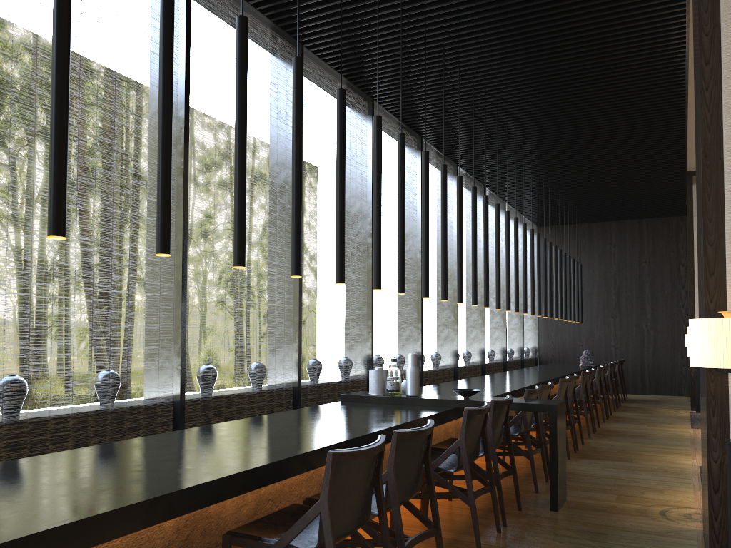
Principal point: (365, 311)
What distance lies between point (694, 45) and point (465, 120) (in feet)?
13.6

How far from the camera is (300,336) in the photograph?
5.74 metres

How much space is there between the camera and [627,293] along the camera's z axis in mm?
14266

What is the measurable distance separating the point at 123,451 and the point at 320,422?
1328mm

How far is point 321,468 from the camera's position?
3.71 meters

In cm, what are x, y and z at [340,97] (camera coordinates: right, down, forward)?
(-16, -138, 407)

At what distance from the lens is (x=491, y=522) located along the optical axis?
13.9 ft

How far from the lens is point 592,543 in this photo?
150 inches

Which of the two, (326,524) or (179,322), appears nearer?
(326,524)

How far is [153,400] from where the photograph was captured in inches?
166

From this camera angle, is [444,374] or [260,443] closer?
[260,443]

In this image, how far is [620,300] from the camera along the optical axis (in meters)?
14.3

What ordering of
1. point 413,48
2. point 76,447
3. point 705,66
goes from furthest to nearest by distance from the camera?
point 413,48 → point 76,447 → point 705,66

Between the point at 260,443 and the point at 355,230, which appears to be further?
the point at 355,230

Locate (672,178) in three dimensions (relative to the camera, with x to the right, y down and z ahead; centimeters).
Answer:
(517, -224, 1066)

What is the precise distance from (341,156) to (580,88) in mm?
3950

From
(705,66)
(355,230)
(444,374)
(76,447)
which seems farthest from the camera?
(444,374)

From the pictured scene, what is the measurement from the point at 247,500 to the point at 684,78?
243 inches

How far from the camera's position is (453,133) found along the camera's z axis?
27.6 feet

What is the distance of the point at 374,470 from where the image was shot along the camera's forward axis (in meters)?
2.64

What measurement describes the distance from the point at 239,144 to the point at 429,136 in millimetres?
5726

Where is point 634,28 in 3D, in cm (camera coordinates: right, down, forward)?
(234, -247, 551)

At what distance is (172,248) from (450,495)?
249 cm
